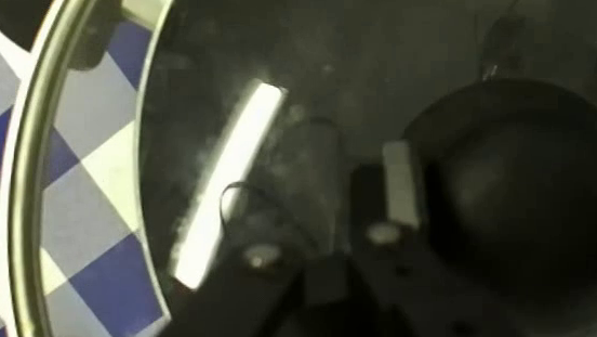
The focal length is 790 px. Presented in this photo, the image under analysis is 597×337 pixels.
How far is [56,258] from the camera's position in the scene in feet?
1.308

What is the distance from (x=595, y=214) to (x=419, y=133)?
43 millimetres

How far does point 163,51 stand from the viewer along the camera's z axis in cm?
22.3

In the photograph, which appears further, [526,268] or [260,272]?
[526,268]

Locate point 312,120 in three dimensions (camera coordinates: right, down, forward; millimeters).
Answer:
(4, -13, 218)

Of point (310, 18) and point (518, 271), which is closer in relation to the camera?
point (518, 271)

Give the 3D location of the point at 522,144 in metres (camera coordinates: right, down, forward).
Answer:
(0.046, -0.005, 0.161)

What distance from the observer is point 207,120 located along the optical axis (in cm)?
22.1

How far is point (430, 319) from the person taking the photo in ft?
0.325

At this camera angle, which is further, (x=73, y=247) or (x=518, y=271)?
(x=73, y=247)

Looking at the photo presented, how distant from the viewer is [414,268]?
0.118m

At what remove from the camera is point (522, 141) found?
0.161 metres

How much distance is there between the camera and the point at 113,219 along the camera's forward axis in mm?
386

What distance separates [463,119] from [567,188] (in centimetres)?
2.7

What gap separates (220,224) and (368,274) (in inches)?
4.21

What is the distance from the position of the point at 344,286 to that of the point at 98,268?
29.2 centimetres

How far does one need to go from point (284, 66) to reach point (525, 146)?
8.1 cm

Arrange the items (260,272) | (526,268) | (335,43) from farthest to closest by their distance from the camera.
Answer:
(335,43) > (526,268) > (260,272)

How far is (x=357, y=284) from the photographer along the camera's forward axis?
0.122 m

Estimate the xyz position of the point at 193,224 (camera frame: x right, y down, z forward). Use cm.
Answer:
(-2.8, 1.5, 22.1)

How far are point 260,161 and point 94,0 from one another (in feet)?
0.207

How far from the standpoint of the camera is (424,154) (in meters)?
0.171

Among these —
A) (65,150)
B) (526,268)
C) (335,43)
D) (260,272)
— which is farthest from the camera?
(65,150)
